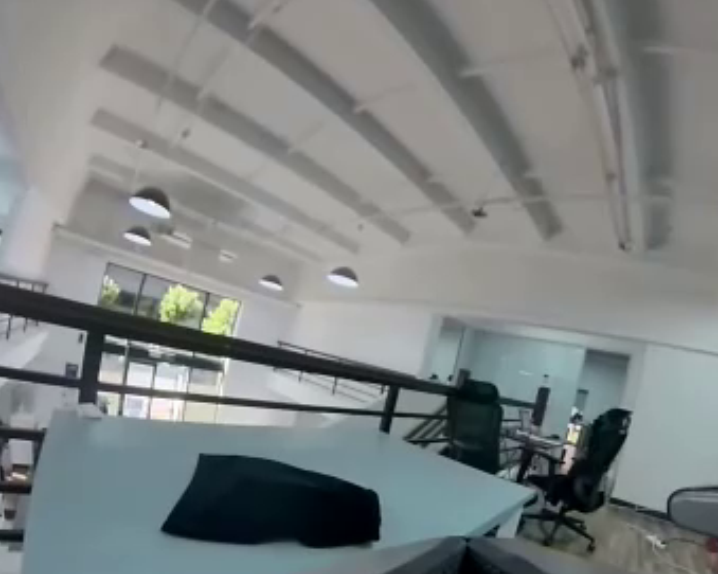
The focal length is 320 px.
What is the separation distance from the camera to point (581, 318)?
382.6 cm

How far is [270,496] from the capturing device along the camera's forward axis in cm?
49.6

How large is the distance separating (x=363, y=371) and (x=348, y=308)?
5908mm

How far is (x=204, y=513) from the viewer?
1.436 ft

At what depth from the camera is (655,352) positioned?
2952 mm

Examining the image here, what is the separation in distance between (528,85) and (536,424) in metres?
4.00

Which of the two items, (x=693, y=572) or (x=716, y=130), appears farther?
(x=716, y=130)

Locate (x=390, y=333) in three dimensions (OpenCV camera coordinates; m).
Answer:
(0.607, 0.907, 6.398)

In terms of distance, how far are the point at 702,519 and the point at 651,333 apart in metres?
4.61

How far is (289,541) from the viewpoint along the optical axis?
0.43 metres

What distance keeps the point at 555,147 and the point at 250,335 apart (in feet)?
24.55

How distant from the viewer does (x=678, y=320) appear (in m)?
2.82

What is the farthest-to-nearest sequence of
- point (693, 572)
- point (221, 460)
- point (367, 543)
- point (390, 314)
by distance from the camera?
point (390, 314) → point (693, 572) → point (221, 460) → point (367, 543)

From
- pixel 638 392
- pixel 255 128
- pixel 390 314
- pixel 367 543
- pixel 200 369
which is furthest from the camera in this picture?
pixel 200 369

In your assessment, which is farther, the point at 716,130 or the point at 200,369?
the point at 200,369

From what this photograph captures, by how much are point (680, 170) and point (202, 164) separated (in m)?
6.68

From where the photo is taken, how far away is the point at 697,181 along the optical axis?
2160mm

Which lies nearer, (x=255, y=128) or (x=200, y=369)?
(x=255, y=128)

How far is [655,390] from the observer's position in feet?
9.02

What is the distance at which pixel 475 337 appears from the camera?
650.5 centimetres

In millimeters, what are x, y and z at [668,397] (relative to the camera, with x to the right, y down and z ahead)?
(3758, 1162, 2590)

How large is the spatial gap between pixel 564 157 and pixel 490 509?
3.73 m

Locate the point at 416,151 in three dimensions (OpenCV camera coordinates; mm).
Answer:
(691, -1863, 4418)
